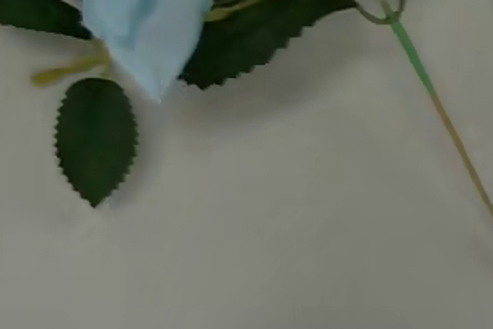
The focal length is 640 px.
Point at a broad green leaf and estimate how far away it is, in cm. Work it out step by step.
Pixel: (95, 129)
Opposite edges: (96, 78), (96, 206)
Apparent span = 206 - 78 = 128 px
Real span ≈ 4.6 cm
Distance = focal length × real span / apparent span = 640 × 4.6 / 128 = 23.0 cm
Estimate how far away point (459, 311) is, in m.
0.299
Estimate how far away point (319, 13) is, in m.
0.243
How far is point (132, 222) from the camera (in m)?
0.251
